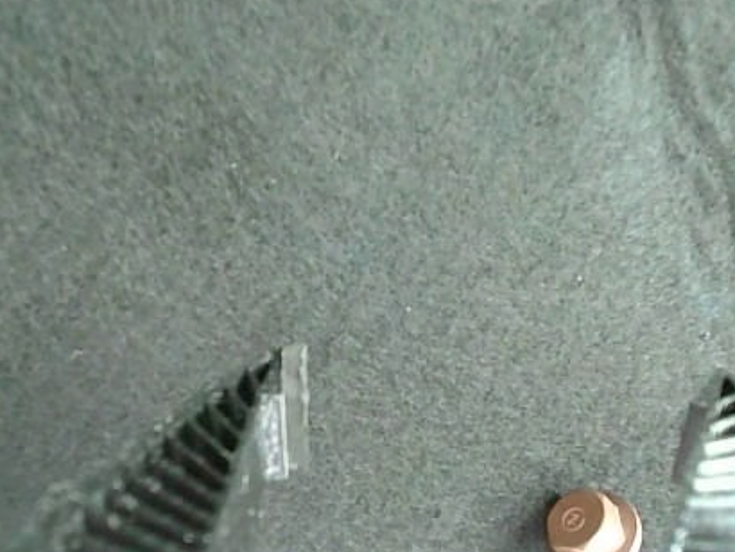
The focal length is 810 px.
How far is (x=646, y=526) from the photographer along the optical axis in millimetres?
181

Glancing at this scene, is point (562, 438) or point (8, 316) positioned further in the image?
point (562, 438)

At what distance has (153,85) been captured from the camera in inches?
5.39

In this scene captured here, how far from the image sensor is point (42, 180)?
5.36 inches

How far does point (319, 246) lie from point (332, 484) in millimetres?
48

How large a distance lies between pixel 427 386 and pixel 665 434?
0.06 meters

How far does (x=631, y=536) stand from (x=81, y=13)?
0.14m

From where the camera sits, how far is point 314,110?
0.14 meters

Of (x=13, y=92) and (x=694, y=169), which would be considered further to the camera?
(x=694, y=169)

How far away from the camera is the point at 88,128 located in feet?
0.45

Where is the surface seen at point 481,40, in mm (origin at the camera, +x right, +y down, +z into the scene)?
(21, -43, 148)

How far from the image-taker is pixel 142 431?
15.0 centimetres

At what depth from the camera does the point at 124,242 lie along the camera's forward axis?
5.57 inches

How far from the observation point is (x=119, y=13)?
0.13 metres

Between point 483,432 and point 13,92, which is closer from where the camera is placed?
point 13,92

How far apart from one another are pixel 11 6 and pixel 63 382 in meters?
0.06

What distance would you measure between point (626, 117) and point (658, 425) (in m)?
0.07

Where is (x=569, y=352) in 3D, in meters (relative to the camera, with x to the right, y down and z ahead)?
(0.041, 0.016, 0.166)

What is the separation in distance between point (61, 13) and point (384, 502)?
0.354 feet

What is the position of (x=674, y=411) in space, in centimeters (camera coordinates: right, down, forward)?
(6.6, 2.9, 17.6)

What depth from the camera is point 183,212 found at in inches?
5.62
